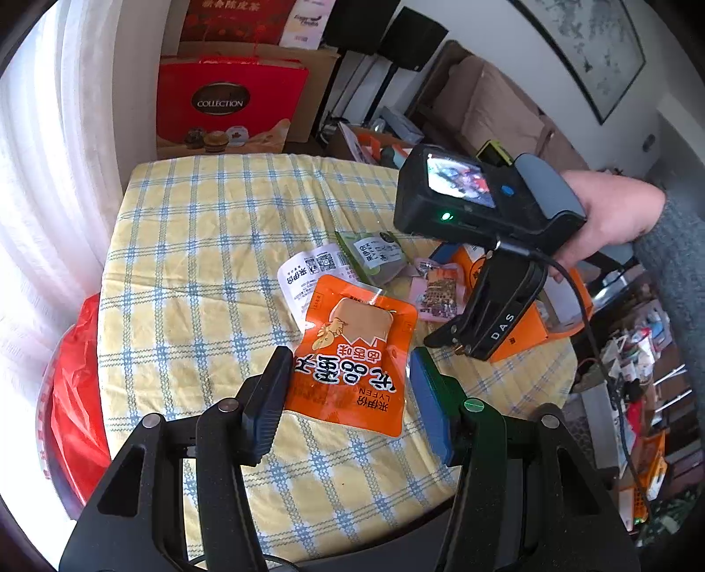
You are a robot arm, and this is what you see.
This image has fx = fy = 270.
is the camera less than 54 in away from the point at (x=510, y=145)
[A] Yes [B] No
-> [A]
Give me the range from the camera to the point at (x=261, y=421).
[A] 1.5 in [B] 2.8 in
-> [B]
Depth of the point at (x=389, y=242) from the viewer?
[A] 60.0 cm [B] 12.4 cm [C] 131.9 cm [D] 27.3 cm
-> [D]
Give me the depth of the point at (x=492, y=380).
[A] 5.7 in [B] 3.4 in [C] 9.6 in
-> [C]
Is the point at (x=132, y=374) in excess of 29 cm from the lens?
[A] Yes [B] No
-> [B]
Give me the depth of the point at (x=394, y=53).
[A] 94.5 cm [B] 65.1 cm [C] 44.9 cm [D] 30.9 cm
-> [B]
